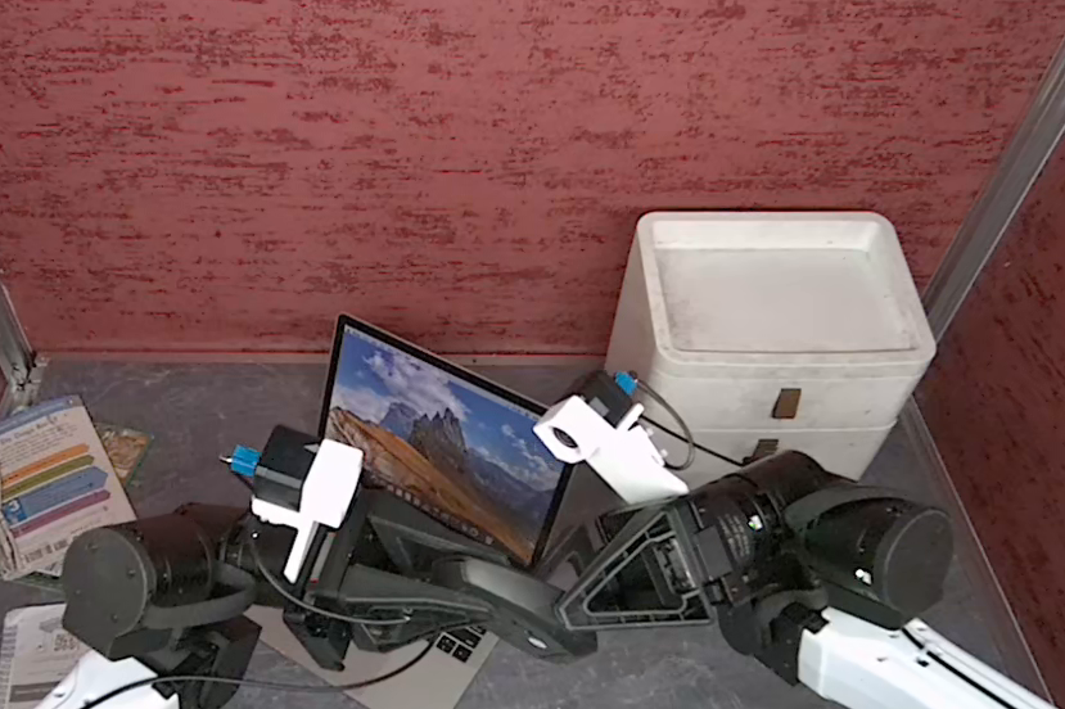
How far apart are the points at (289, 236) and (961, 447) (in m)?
0.878
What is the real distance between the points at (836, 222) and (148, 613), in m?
0.846
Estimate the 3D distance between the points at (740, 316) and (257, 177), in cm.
55.0
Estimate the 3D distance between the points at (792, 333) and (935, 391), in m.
0.425
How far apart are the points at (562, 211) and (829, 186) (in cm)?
30.5
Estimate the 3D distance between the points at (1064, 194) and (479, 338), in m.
0.668
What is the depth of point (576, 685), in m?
0.943
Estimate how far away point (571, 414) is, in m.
0.524
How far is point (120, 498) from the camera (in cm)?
108.3
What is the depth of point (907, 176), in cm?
105.9
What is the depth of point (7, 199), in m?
1.086
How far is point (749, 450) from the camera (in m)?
0.984
